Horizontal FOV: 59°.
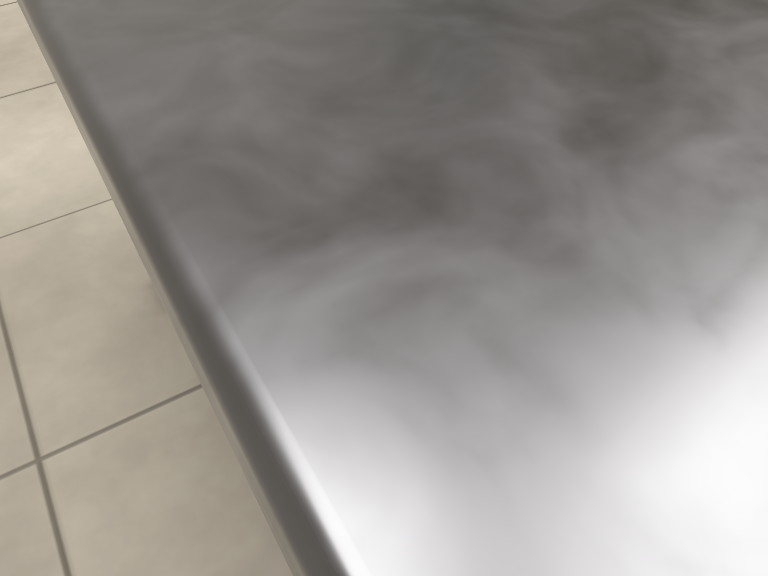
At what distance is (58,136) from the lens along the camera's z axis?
1726 mm

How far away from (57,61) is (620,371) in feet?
0.883

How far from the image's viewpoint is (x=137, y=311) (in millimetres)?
1318

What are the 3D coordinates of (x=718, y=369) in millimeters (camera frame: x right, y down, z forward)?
(86, 21, 172)

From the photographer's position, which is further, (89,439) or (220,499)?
(89,439)

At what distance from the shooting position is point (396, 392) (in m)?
0.170

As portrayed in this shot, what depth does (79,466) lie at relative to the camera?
3.596 ft

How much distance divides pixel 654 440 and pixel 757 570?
0.033m

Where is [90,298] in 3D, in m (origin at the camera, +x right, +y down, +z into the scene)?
(-0.586, 0.021, 1.345)

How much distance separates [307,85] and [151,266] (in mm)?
100

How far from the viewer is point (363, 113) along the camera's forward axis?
25.5 cm

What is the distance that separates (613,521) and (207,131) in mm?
189

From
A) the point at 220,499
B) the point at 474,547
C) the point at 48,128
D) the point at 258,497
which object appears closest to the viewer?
the point at 474,547

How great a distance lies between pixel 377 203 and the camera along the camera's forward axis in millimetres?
219

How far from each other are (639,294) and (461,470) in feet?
0.250

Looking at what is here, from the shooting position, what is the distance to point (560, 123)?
0.247 m

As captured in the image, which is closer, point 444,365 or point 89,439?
point 444,365

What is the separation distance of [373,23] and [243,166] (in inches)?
4.40

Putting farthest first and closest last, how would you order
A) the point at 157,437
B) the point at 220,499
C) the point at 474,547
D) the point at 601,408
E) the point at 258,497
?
the point at 157,437
the point at 220,499
the point at 258,497
the point at 601,408
the point at 474,547

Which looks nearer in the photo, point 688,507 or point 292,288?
point 688,507

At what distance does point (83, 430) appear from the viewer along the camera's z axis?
3.744 ft

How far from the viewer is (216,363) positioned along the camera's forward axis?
182 mm

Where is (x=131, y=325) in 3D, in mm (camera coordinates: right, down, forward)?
(-486, 72, 1295)
